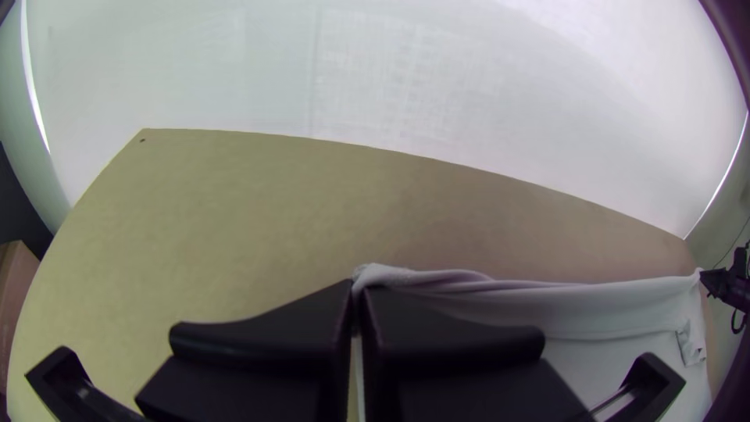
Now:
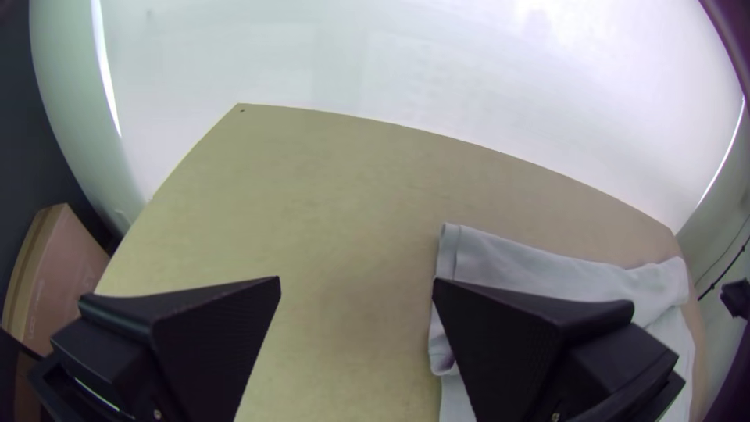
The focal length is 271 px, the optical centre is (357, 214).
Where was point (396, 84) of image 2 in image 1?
[357, 77]
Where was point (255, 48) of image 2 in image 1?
[157, 48]
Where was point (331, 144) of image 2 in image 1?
[241, 194]
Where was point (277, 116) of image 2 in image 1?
[179, 146]
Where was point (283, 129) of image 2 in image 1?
[178, 168]
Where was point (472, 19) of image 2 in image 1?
out of view
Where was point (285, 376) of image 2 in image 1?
out of view
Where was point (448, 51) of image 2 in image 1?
[439, 20]
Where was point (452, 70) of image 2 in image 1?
[448, 52]
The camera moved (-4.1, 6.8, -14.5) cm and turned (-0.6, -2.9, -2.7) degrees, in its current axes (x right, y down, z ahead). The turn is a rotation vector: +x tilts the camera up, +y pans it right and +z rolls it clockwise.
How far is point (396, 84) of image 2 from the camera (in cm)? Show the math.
In image 1: (357, 77)
Lens distortion: too large to triangulate
Depth by eye ~ 37.2 cm
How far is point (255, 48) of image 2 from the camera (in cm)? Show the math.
In image 1: (157, 48)
Lens distortion: too large to triangulate
Depth by eye ~ 34.5 cm
